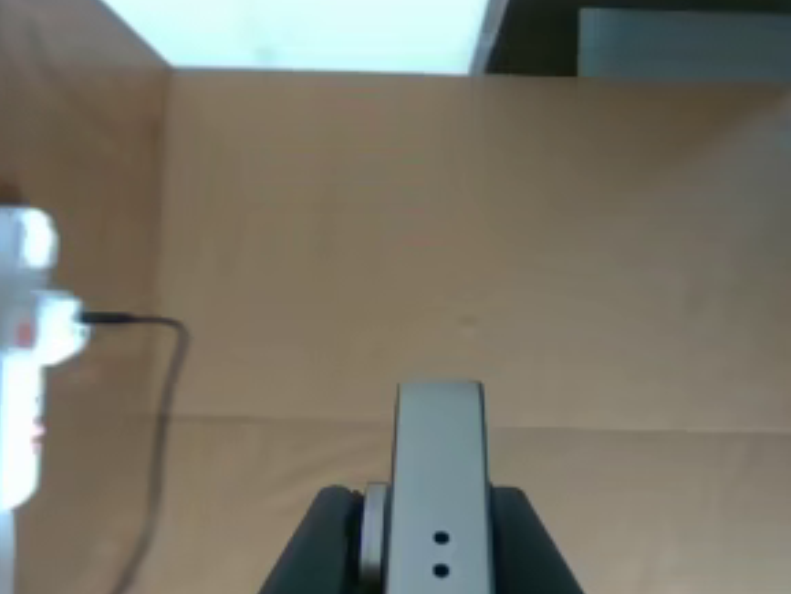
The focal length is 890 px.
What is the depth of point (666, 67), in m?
1.063
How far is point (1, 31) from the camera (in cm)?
63.2
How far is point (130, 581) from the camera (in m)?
0.963
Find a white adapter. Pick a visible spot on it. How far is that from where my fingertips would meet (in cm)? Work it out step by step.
Where the fingertips would meet: at (422, 534), depth ≈ 9.5 cm
White adapter: at (31, 332), depth ≈ 59.2 cm
Ahead = object depth - fingertip depth = 59.2 - 9.5 = 49.7 cm
Right of the fingertips ≈ -26.6 cm
Down from the fingertips ≈ 4.1 cm
Distance = √(ahead² + right² + down²) = √(49.7² + (-26.6)² + 4.1²) = 56.5 cm
